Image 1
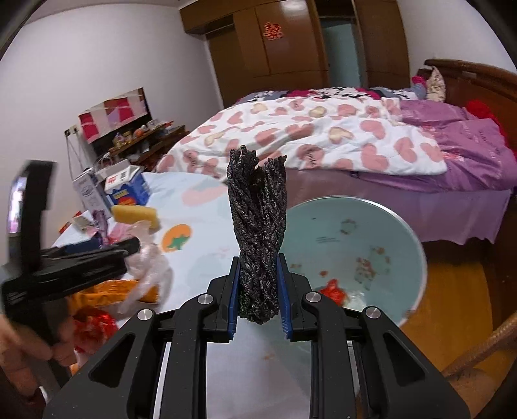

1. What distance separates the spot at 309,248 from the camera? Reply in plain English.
35.1 cm, roughly.
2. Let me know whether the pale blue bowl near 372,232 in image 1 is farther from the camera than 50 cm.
No
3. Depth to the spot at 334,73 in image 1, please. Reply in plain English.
Somewhere near 296.4 cm.
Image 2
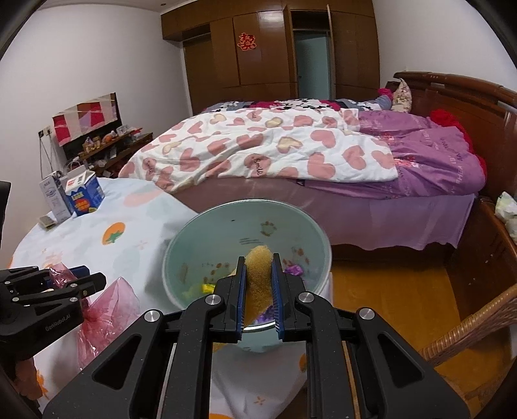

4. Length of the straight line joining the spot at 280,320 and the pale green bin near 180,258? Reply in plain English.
approx 24.8 cm
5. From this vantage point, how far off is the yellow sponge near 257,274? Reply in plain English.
10.8 cm from the camera.
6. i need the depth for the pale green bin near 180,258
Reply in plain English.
Estimated at 28.1 cm.
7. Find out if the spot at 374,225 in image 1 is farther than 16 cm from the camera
Yes
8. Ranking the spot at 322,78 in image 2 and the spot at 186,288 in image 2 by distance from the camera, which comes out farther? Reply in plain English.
The spot at 322,78 in image 2 is further away.
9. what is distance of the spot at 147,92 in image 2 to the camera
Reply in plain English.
The spot at 147,92 in image 2 sits about 247.7 cm away.
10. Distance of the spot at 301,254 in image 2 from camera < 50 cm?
Yes
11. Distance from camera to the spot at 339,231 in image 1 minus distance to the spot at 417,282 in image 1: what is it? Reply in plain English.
That's about 16.7 cm.
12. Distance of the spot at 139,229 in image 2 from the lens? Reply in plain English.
Roughly 27.7 cm.
